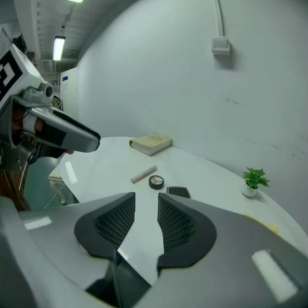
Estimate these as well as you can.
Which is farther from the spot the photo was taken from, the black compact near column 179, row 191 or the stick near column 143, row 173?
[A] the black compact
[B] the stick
[B]

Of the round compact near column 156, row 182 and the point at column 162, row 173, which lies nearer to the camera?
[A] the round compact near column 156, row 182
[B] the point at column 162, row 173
[A]

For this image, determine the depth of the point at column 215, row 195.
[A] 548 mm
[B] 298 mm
[B]

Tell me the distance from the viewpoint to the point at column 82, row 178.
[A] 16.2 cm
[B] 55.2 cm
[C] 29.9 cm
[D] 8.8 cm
[C]

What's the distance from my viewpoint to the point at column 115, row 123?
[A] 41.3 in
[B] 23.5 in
[A]

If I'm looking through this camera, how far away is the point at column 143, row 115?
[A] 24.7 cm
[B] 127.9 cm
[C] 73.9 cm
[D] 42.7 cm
[C]

